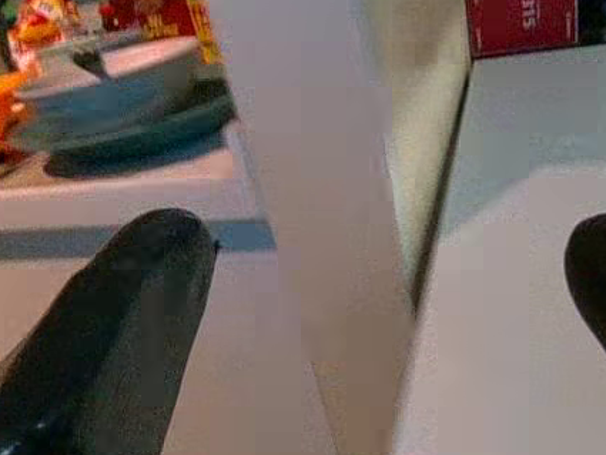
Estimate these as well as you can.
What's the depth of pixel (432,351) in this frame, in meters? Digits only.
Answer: 0.298
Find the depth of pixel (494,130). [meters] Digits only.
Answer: 0.540
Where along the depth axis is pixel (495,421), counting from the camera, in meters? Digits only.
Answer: 0.250
